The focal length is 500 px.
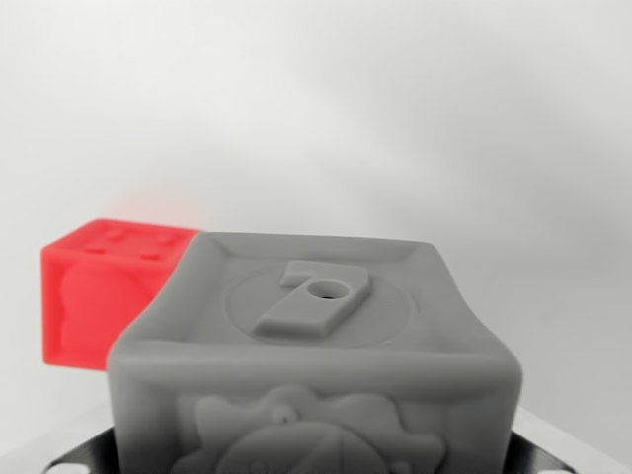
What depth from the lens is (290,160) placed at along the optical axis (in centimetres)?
24.7

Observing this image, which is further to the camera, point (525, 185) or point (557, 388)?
point (557, 388)

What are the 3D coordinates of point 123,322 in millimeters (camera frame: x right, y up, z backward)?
(-86, -36, -217)

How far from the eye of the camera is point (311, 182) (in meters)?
0.250

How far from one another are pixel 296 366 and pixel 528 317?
232 mm

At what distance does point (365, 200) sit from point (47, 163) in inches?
6.20

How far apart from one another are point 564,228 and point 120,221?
8.85 inches

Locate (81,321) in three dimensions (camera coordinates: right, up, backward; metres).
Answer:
(-0.104, -0.036, -0.216)

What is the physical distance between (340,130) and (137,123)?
9.8 cm

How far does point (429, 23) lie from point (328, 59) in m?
0.049

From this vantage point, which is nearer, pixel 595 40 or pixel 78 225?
pixel 595 40

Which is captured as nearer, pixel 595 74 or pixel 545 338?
pixel 595 74

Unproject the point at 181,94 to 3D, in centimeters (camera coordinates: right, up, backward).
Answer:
(-6.8, 6.9, -23.8)

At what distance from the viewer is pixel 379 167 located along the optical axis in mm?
248

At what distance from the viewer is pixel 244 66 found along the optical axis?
23.5cm

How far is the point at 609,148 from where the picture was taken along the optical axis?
24.6 cm

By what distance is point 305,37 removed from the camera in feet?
0.760

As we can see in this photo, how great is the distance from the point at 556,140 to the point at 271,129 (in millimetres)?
139

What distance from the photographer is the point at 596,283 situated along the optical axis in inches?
10.41

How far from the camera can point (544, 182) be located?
25.0 centimetres

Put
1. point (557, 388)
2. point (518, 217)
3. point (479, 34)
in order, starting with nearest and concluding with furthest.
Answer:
point (479, 34), point (518, 217), point (557, 388)

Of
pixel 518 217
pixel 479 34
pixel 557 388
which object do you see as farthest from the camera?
pixel 557 388

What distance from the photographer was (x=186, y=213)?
0.834 feet
